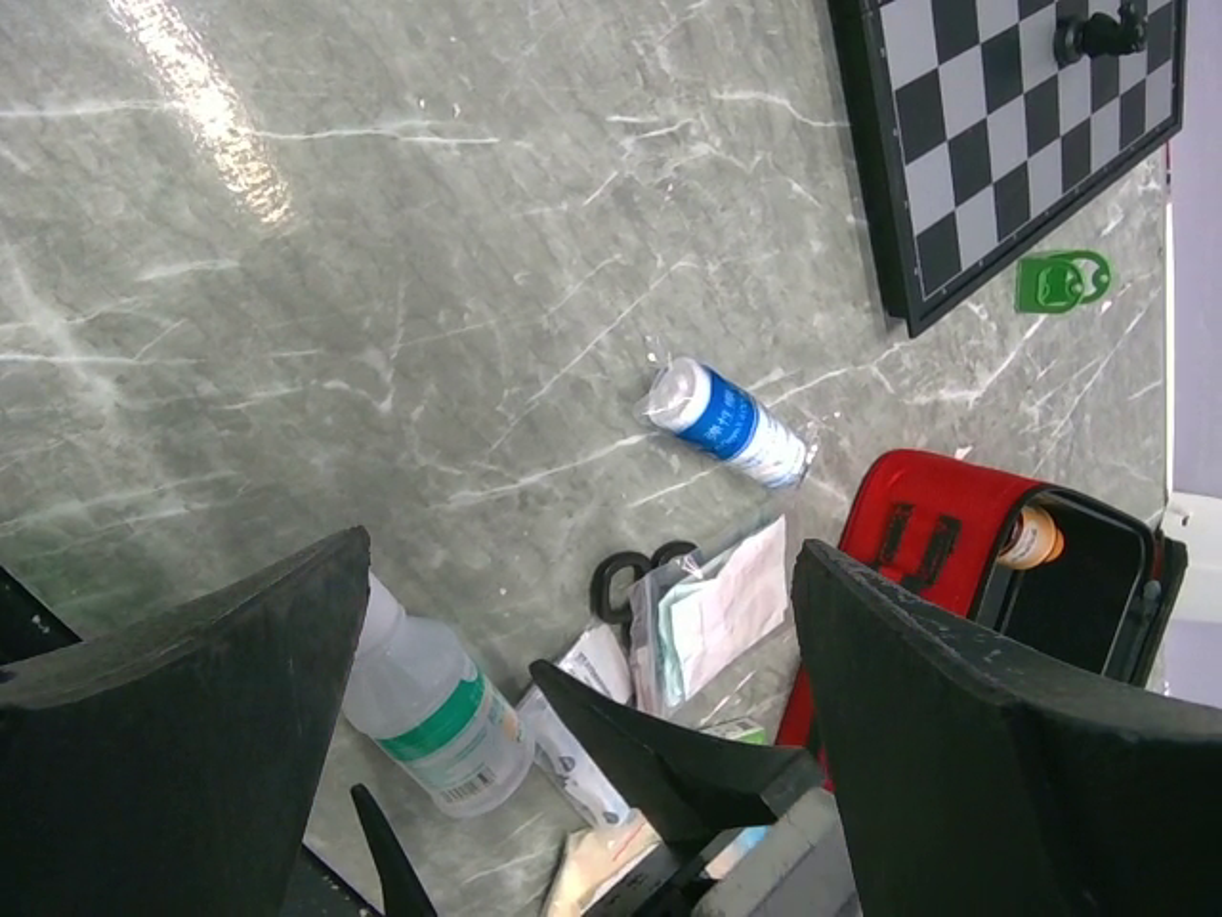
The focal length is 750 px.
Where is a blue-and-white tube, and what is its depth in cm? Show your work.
Position in the image: (724, 423)
Opposite edges: (713, 457), (747, 392)
Size in pixels = sqrt((747 - 713)^2 + (457 - 392)^2) = 73 px
Real size ≈ 3.1 cm
Depth = focal length * real size / size in pixels = 750 * 3.1 / 73 = 31.8 cm
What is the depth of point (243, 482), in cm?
24.3
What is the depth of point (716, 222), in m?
0.33
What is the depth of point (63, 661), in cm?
8.3
